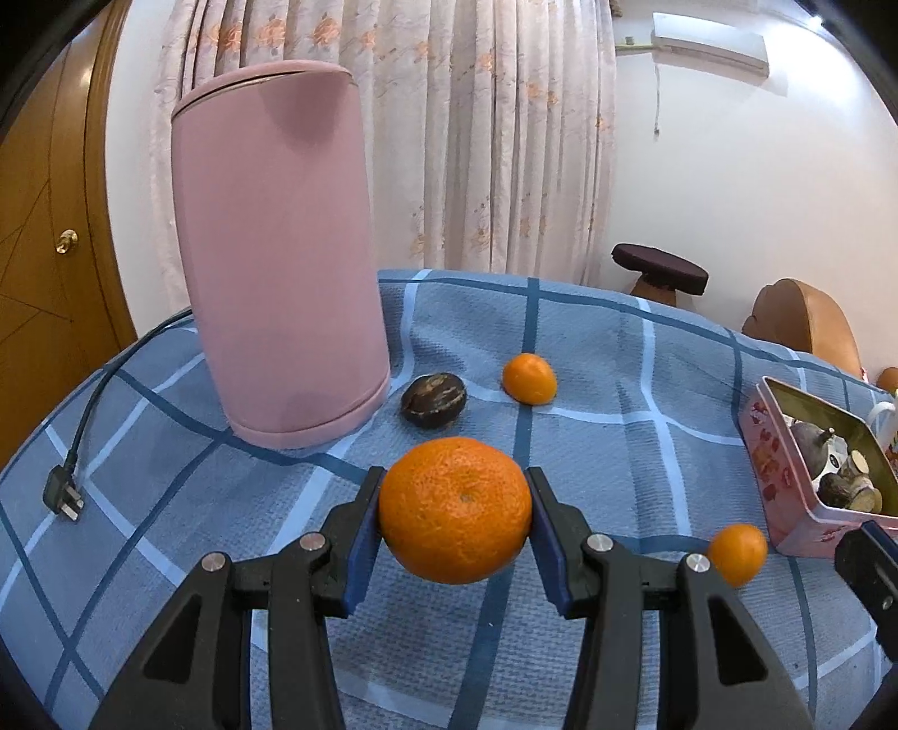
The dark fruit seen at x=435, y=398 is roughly 4.3 cm across.
